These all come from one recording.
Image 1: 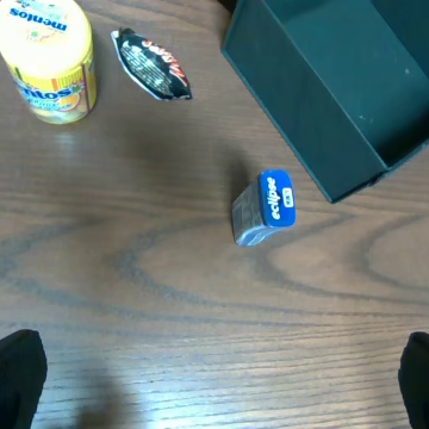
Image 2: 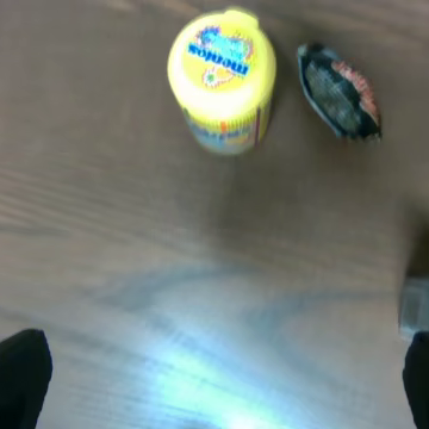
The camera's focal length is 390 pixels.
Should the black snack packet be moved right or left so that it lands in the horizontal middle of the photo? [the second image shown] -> left
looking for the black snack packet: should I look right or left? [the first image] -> left
